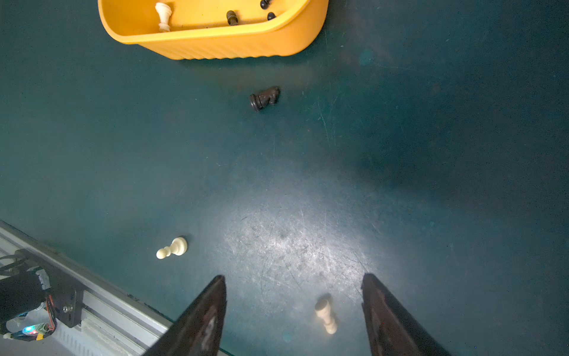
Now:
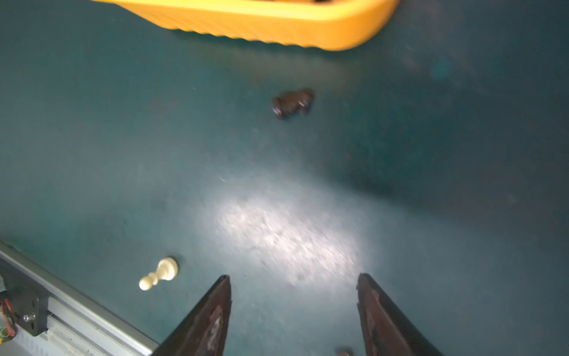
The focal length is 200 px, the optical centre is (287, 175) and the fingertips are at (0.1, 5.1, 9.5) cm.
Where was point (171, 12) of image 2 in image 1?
[175, 44]
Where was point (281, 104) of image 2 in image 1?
[256, 98]
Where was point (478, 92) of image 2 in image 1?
[393, 68]
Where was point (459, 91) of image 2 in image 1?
[380, 70]
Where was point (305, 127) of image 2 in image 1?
[276, 114]
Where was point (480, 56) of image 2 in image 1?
[391, 43]
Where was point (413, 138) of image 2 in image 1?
[353, 109]
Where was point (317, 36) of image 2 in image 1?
[274, 46]
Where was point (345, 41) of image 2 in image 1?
[295, 47]
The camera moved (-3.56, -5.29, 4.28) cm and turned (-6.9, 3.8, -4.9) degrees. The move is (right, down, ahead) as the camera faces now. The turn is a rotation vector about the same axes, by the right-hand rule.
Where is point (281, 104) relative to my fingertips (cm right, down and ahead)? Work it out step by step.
Same point in image 1: (256, 98)
Lens distortion: small
Without the rotation = (256, 98) rotated by (6.9, -3.8, 4.9) degrees = (248, 65)
Parallax in y = 65 - 104 = -39 px
Pixels from centre = 65 - 175 = -110 px
Depth = (focal length * move down - pixels from centre * move ahead) / parallax = (200 * (-5.29) - (-110) * 4.28) / (-39) = (-1058 - (-470.8)) / (-39) = -587.2 / (-39) = 15.1 cm
Right of the camera: about -0.4 cm
Down from the camera: about -5.0 cm
Offset = (right, down, depth) - fingertips = (-0.4, -5.0, 15.1) - (0.1, 5.1, 9.5) = (-0.5, -10.1, 5.6) cm
If I closed now, would that point be between the fingertips? no
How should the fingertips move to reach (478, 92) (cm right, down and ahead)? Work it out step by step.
Same point in image 1: (393, 68)
Lens distortion: small
Without the rotation = (393, 68) rotated by (6.9, -3.8, 4.9) degrees = (393, 49)
Parallax in x = 393 - 478 = -85 px
Pixels from centre = 393 - 287 = 106 px
Depth = (focal length * move right - pixels from centre * move ahead) / parallax = (200 * (-3.56) - 106 * 4.28) / (-85) = (-712 - 453.68) / (-85) = -1165.68 / (-85) = 13.7 cm
Right of the camera: about 13.2 cm
Down from the camera: about -5.4 cm
Offset = (right, down, depth) - fingertips = (13.2, -5.4, 13.7) - (0.1, 5.1, 9.5) = (13.1, -10.5, 4.2) cm
If I closed now, would that point be between the fingertips? no
